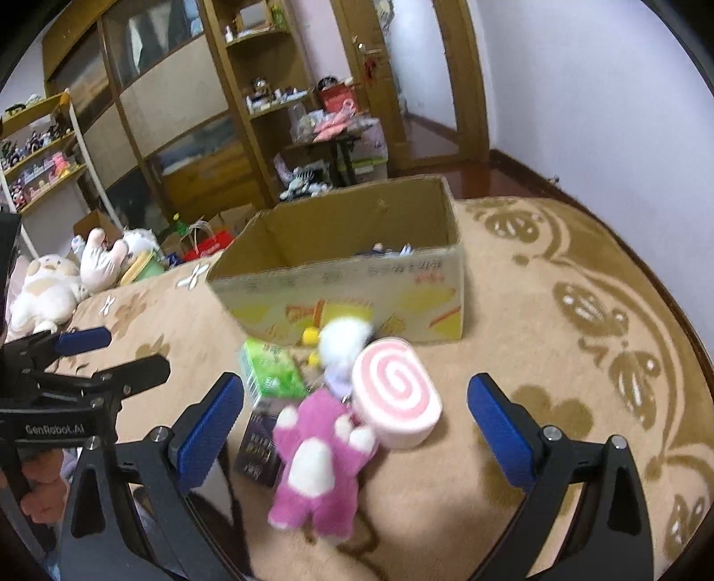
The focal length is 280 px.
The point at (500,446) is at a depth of 74 millimetres.
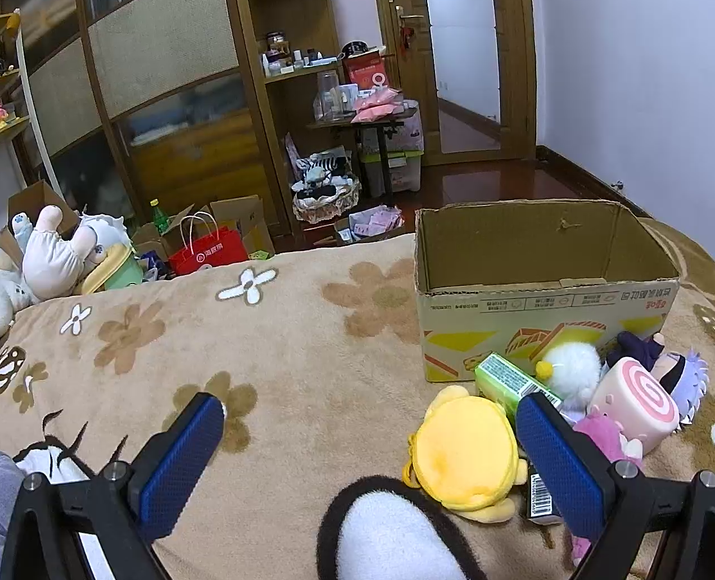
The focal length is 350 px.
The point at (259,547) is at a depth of 211 millimetres.
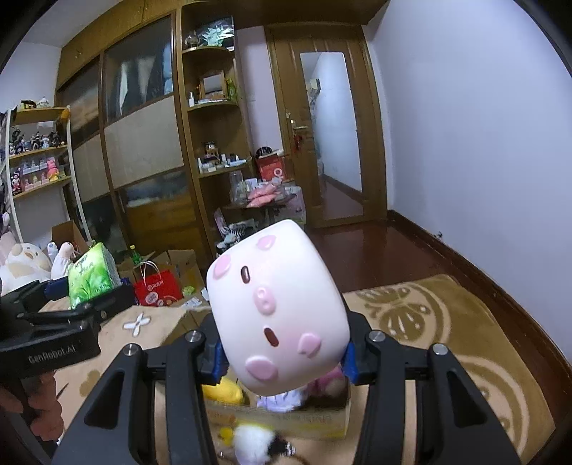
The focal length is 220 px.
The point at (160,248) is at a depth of 1470 millimetres.
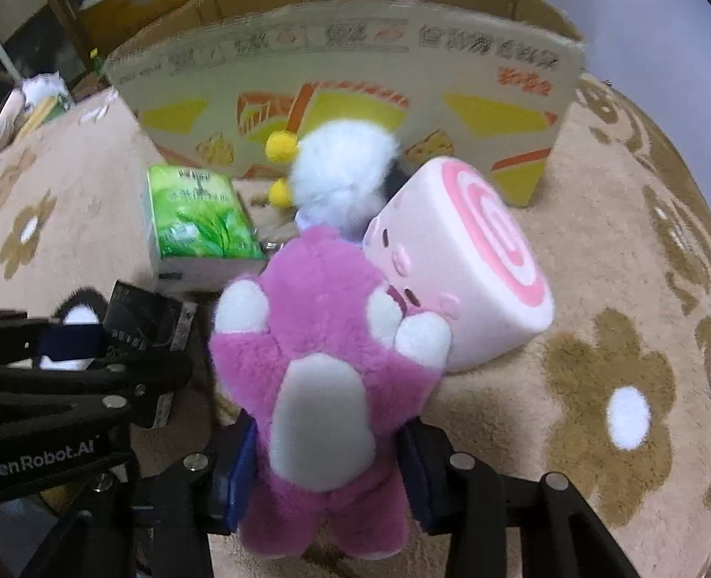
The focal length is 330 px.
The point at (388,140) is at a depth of 143 millimetres.
